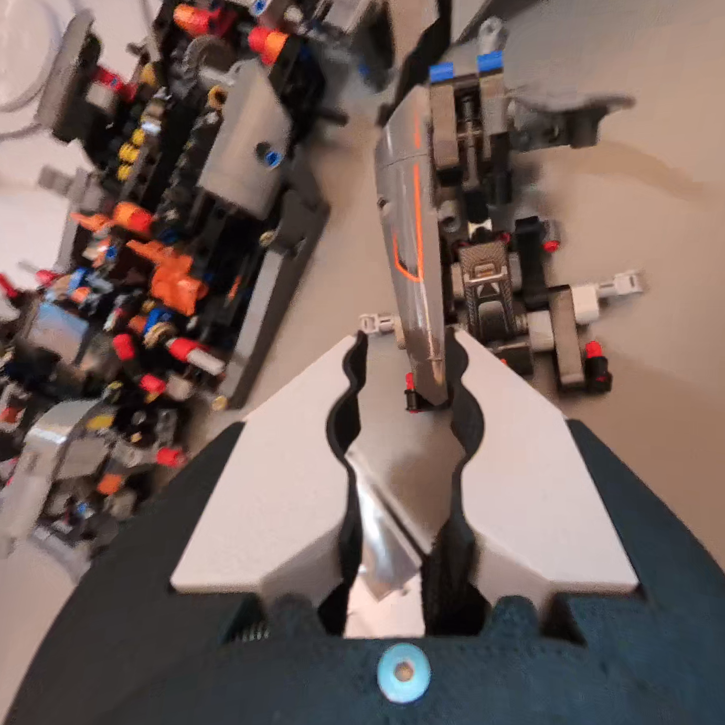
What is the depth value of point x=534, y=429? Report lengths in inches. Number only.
3.4
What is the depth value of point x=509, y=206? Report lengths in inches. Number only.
6.5
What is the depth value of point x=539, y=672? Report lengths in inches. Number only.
1.8
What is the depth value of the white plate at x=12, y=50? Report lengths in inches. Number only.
9.8
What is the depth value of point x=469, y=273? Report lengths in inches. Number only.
5.4
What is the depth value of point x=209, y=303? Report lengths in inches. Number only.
7.7
